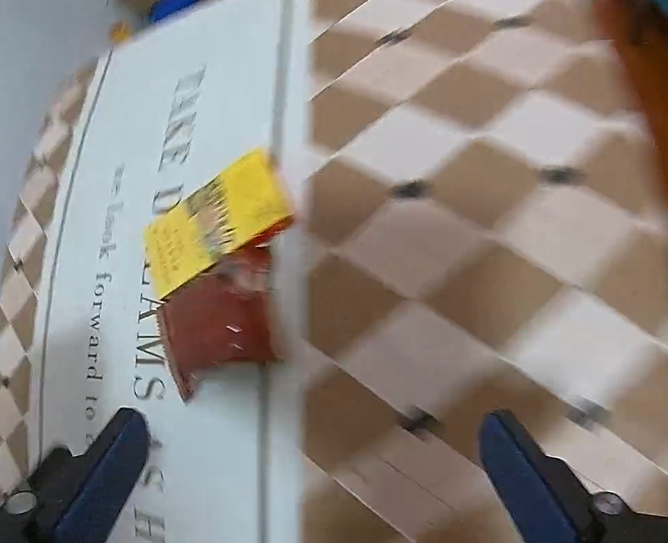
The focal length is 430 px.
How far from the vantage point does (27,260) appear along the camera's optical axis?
0.352m

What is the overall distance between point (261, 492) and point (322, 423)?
5.6cm

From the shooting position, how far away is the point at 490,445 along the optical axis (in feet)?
0.334

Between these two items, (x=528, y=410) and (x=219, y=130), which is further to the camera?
(x=219, y=130)

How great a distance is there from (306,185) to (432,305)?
106 mm

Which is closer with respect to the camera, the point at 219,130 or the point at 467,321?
the point at 467,321

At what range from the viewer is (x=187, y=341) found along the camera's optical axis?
0.756ft

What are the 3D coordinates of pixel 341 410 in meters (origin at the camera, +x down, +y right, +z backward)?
(0.072, 0.004, -0.211)

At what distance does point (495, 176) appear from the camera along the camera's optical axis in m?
0.216

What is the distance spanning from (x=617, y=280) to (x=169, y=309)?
25.3 cm

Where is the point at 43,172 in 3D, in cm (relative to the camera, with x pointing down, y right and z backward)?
(-11.5, -31.9, -38.4)

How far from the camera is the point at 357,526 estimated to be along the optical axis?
19.1 centimetres

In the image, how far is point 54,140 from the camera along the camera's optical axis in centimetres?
39.4

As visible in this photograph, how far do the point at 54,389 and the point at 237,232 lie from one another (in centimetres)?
21.8

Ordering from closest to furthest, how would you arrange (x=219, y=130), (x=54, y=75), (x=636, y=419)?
(x=636, y=419) → (x=219, y=130) → (x=54, y=75)

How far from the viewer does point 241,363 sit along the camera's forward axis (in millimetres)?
238

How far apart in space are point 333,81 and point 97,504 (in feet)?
0.893

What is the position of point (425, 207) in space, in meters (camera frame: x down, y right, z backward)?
(-0.035, 0.049, -0.225)

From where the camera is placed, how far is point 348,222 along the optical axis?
9.39 inches

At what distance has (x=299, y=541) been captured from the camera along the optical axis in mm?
198

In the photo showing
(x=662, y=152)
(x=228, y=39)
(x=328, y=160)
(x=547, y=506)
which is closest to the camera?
(x=547, y=506)

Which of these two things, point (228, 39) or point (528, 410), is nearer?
point (528, 410)

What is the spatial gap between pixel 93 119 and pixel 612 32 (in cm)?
96.3
